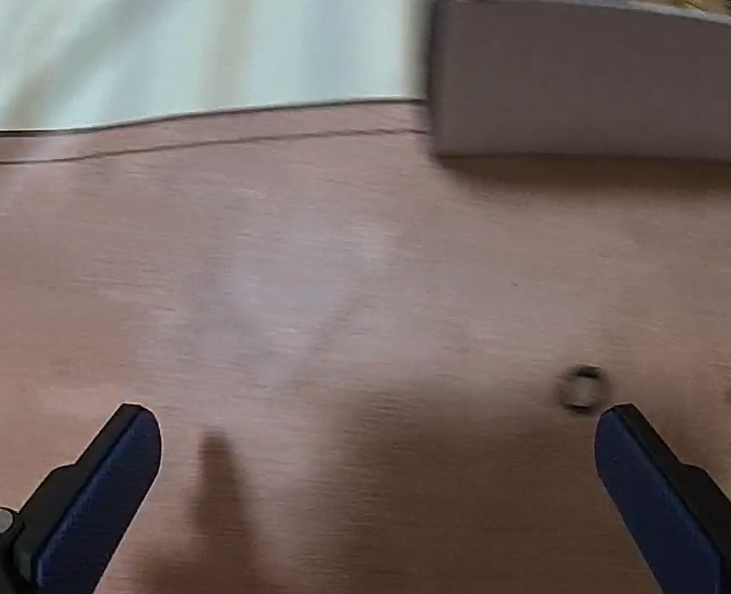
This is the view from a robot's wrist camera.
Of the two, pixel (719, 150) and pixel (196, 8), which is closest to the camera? pixel (719, 150)
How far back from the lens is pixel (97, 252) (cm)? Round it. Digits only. 16
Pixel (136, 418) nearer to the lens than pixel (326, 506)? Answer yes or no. Yes
